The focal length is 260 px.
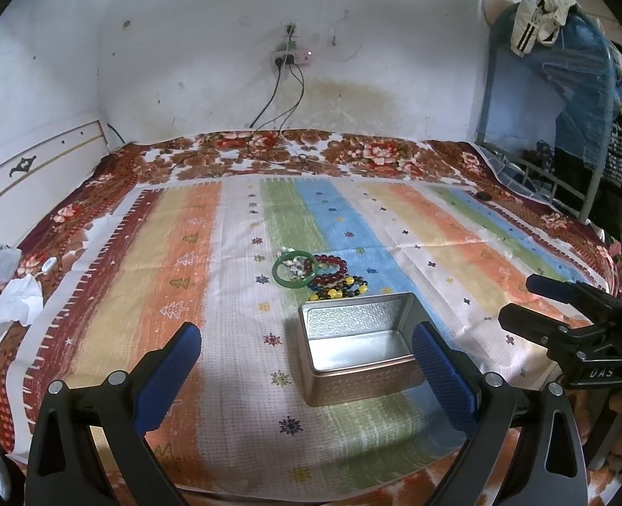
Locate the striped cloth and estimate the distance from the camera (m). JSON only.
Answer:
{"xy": [225, 313], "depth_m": 0.331}

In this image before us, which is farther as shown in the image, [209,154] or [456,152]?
[456,152]

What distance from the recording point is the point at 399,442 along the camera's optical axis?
0.657ft

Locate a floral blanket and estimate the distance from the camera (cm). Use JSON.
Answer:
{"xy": [302, 152], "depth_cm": 103.3}

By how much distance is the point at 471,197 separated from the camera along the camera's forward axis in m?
0.903

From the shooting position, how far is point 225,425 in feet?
0.659

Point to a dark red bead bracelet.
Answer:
(329, 266)

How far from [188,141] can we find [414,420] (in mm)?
1251

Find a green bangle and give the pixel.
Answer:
(293, 268)

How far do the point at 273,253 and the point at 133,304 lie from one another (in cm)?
25.9

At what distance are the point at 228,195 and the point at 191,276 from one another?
33.5cm

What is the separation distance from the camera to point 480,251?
538mm

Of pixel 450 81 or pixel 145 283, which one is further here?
pixel 450 81

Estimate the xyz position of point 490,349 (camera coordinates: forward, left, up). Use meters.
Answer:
(0.289, -0.260, -0.139)

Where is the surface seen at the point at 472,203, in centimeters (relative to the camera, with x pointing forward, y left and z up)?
(84.3, -62.0, 19.0)

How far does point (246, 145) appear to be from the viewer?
3.416ft

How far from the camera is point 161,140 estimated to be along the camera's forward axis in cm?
103.5

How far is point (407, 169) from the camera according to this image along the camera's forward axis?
104.6cm

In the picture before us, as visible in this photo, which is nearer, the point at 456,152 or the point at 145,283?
the point at 145,283

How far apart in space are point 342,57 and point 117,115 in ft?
3.765

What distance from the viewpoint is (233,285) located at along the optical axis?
38.1cm
